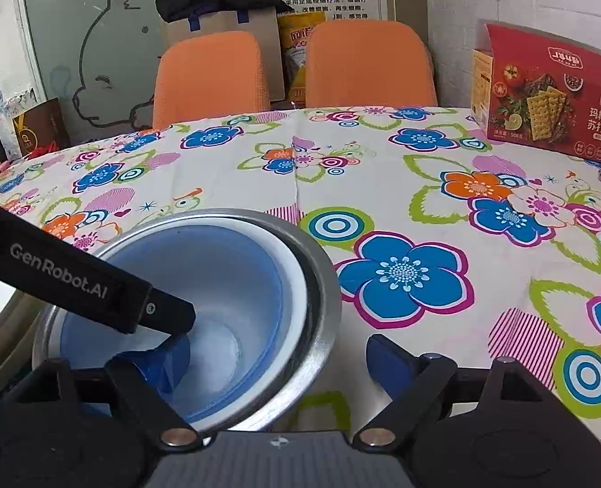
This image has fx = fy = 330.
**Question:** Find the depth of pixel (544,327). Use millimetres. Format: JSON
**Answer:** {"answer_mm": 154}

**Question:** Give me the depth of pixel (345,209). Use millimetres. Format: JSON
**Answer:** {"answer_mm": 266}

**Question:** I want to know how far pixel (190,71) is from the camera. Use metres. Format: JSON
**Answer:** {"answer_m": 0.861}

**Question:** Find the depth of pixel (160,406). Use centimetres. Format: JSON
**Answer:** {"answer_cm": 6.2}

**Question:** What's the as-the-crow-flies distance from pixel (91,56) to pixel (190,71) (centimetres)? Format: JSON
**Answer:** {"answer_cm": 90.3}

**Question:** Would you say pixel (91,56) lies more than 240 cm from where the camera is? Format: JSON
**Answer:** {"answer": false}

